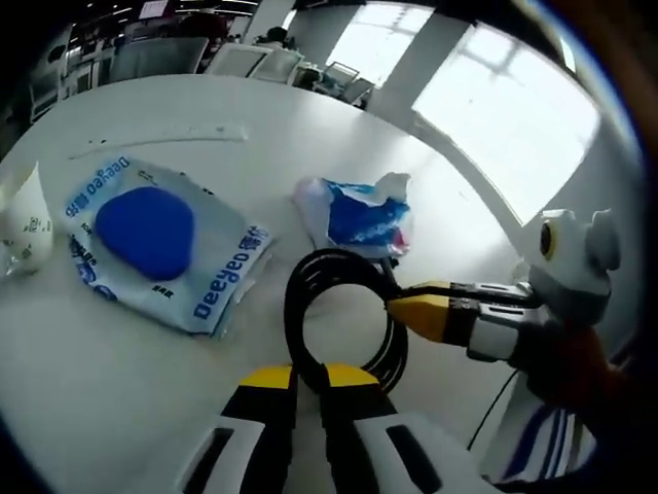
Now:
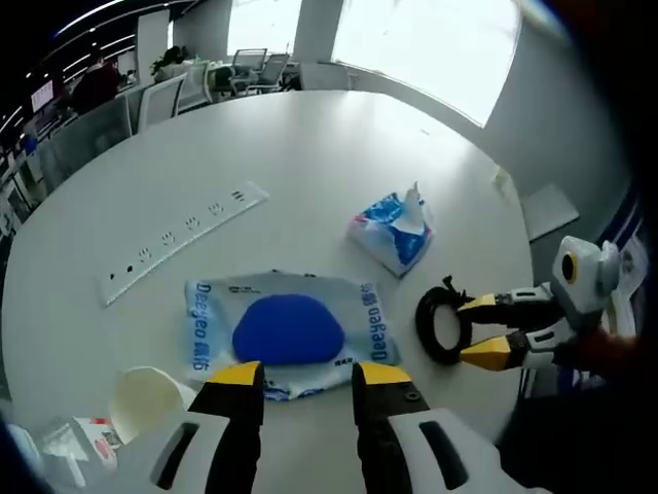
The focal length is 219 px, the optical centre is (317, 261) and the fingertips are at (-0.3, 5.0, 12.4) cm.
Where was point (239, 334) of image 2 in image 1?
[111, 205]
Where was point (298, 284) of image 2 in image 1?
[191, 193]
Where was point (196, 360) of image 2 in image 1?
[72, 206]
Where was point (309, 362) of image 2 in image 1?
[137, 268]
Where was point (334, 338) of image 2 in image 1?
[177, 260]
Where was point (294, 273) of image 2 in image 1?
[196, 183]
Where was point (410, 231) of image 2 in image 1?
[362, 199]
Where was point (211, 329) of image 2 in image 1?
[101, 192]
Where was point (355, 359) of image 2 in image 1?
[174, 297]
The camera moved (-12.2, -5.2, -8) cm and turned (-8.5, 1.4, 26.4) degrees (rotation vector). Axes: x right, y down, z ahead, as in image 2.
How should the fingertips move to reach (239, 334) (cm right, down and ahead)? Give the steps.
In image 1: (111, 205)
Lens distortion: too large to triangulate
Depth by eye ≈ 20.0 cm
Right of the camera ≈ -7.9 cm
Down from the camera ≈ 7.3 cm
From the fingertips = (right, down, depth) - fingertips = (-7.9, 7.3, 20.0) - (-0.3, 5.0, 12.4) = (-7.6, 2.3, 7.6) cm
Is that point where the fingertips would close? no
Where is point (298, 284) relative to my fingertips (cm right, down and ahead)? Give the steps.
In image 1: (191, 193)
Lens distortion: too large to triangulate
Depth by eye ≈ 24.2 cm
Right of the camera = (x - centre x) * depth / focal length = (298 - 317) * 24.2 / 219 = -2.1 cm
Down from the camera = (y - centre y) * depth / focal length = (284 - 261) * 24.2 / 219 = 2.5 cm
From the fingertips = (right, down, depth) - fingertips = (-2.1, 2.5, 24.2) - (-0.3, 5.0, 12.4) = (-1.8, -2.5, 11.8) cm
Is that point where the fingertips would close? no
